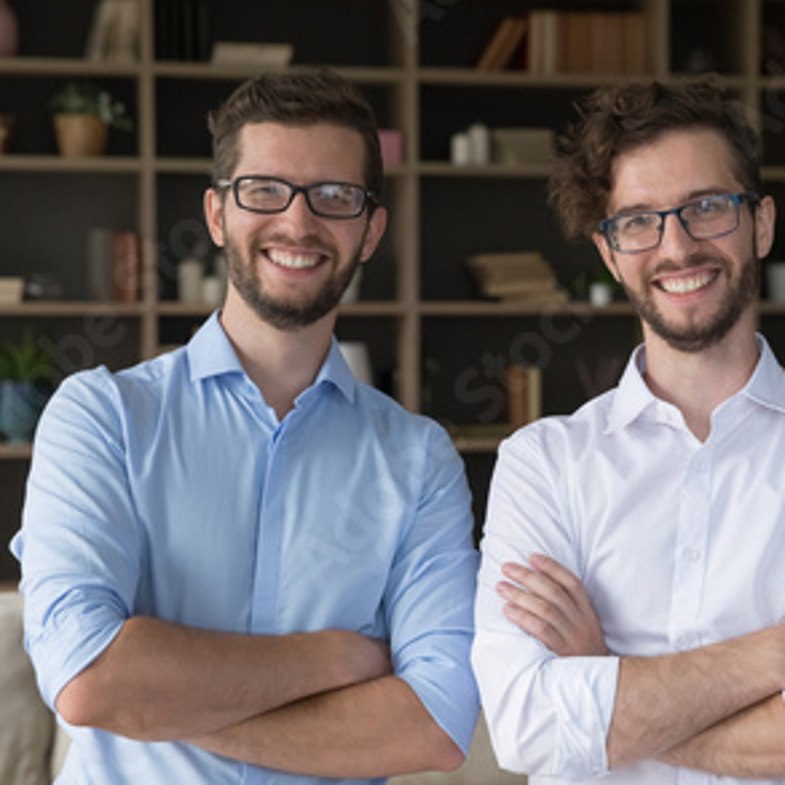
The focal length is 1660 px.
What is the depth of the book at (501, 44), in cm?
563.7
